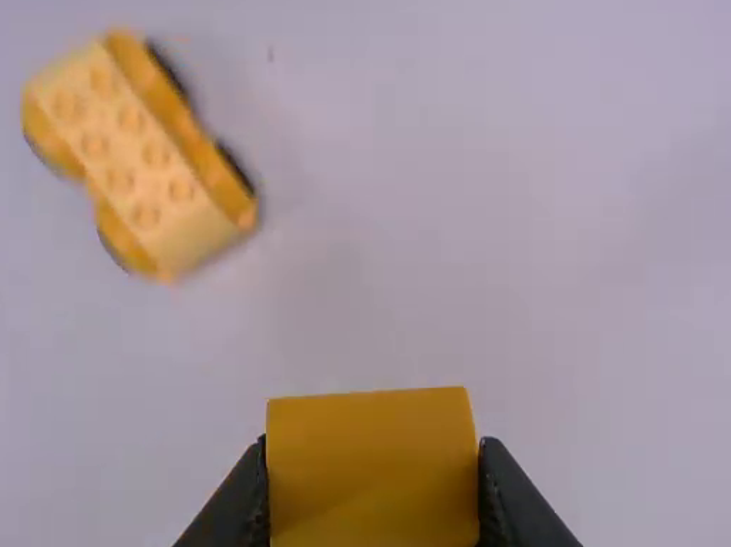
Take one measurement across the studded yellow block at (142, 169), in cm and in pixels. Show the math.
True size ≈ 8.7 cm
Edges: (64, 59), (205, 257)
Size in the image = √((205 - 64)² + (257 - 59)²) = 243 px
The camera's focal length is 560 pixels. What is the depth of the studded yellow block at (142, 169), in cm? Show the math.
Depth = focal length · true size / size in the image = 560 · 8.7 / 243 = 20.0 cm
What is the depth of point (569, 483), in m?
0.27
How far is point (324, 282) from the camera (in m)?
0.25
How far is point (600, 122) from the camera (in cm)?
26.2
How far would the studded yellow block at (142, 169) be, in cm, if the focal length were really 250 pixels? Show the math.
Depth = focal length · true size / size in the image = 250 · 8.7 / 243 = 9.0 cm
